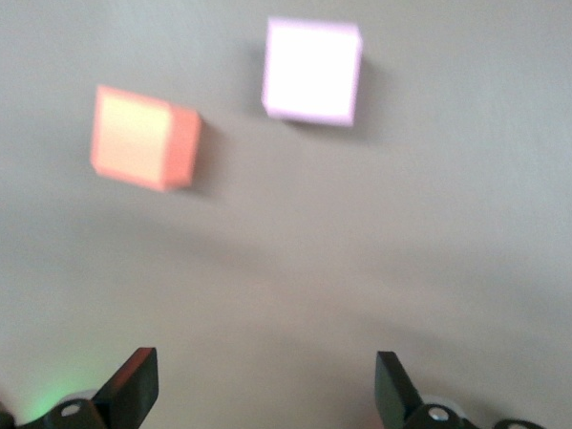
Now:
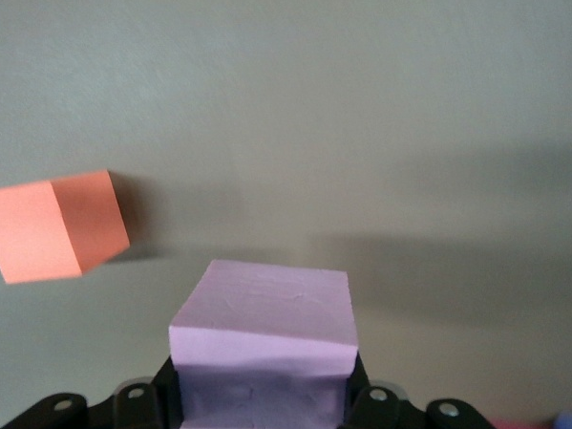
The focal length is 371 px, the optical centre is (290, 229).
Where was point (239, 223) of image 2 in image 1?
[287, 203]
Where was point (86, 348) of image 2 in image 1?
[110, 251]
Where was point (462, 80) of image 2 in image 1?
[488, 171]
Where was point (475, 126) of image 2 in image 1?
[483, 205]
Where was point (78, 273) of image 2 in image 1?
[161, 189]
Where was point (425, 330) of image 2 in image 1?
[387, 337]
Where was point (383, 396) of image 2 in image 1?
on the gripper
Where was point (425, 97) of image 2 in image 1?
[459, 171]
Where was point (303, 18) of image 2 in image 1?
[401, 80]
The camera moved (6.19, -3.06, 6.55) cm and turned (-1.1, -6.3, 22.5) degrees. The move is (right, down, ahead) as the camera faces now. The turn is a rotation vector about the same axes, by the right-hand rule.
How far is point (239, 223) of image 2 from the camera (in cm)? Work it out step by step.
In image 1: (287, 203)
Lens distortion: small
Without the rotation = (287, 203) rotated by (1.1, 6.3, -22.5) degrees = (316, 191)
Shift in x = 316 - 239 = 77 px
Pixels from centre = 316 - 290 = 26 px
Depth = (focal length * move right - pixels from centre * move ahead) / shift = (371 * 6.19 - 26 * 6.55) / 77 = (2296.49 - 170.3) / 77 = 2126.19 / 77 = 27.6 cm
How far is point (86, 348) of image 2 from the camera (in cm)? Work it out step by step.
In image 1: (110, 251)
Lens distortion: small
Without the rotation = (110, 251) rotated by (1.1, 6.3, -22.5) degrees = (177, 300)
Shift in x = 177 - 86 = 91 px
Pixels from centre = 177 - 290 = -113 px
Depth = (focal length * move right - pixels from centre * move ahead) / shift = (371 * 6.19 - (-113) * 6.55) / 91 = (2296.49 - (-740.15)) / 91 = 3036.64 / 91 = 33.4 cm
